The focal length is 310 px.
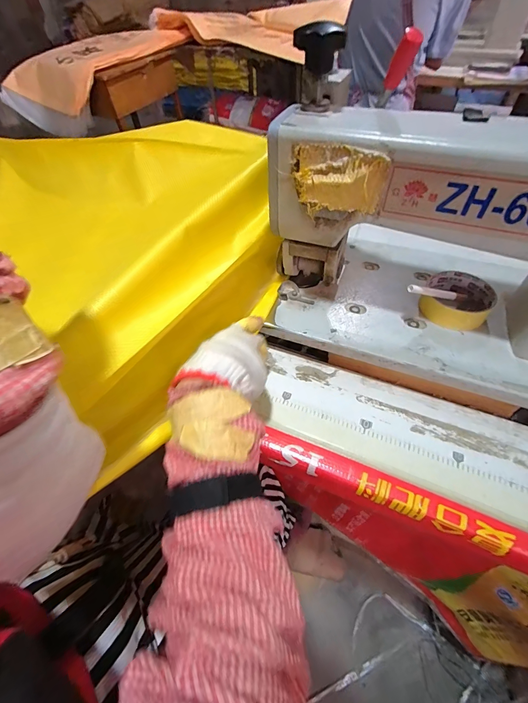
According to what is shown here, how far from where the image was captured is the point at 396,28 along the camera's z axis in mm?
1050

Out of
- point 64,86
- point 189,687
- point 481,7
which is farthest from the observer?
point 64,86

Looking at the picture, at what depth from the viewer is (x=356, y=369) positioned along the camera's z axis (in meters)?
0.416

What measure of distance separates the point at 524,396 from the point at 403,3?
1349 millimetres

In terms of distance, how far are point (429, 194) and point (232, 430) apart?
0.883ft

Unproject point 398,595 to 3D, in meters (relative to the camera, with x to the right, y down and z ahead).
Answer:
(0.351, 0.635, 0.811)

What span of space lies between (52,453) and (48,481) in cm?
1.5

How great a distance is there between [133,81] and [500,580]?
2239mm

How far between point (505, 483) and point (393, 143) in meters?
0.348

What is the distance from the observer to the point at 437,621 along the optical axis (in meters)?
0.781

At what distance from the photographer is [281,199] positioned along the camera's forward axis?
0.340 m

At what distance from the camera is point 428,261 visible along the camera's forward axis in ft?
1.579

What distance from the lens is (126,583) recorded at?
335 mm

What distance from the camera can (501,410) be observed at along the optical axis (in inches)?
14.51

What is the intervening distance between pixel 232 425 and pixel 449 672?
101.8cm

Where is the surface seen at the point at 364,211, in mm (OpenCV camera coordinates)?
(101, -140, 312)

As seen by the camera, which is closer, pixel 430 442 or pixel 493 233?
pixel 493 233

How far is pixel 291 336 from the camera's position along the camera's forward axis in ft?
1.318

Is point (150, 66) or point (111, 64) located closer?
point (111, 64)

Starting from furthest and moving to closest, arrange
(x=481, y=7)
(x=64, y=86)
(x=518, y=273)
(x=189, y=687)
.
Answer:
(x=64, y=86)
(x=481, y=7)
(x=518, y=273)
(x=189, y=687)

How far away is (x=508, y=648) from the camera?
0.524m

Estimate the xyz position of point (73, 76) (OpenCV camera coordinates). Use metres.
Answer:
(-0.904, -1.306, 1.479)

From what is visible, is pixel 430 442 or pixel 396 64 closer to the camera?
pixel 396 64
